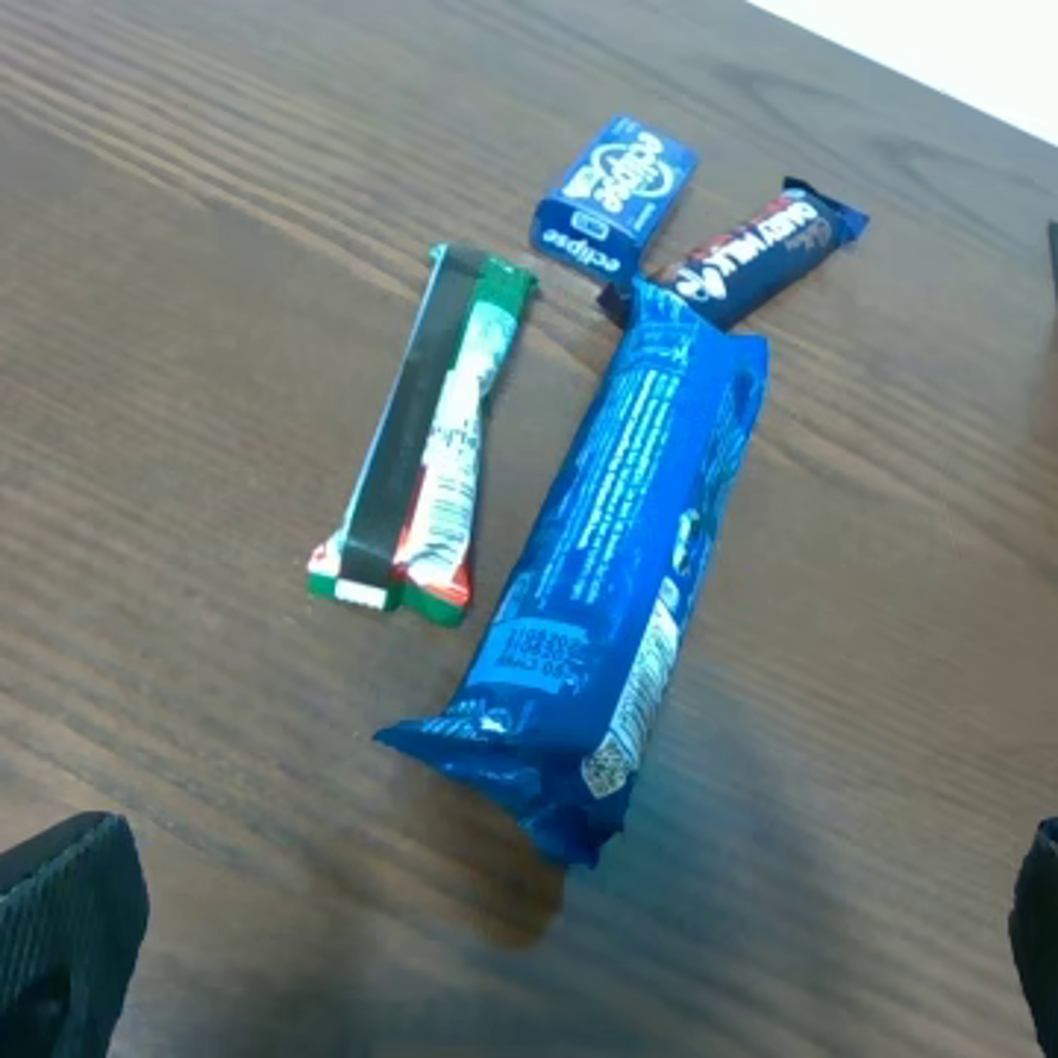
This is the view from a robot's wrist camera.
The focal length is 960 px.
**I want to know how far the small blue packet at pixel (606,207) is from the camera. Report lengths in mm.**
333 millimeters.

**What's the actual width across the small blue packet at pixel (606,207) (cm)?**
3.7 centimeters.

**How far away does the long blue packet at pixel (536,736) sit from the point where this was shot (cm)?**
18.8 centimeters.

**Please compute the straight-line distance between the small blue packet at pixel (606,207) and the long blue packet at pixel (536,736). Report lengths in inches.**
8.3 inches.

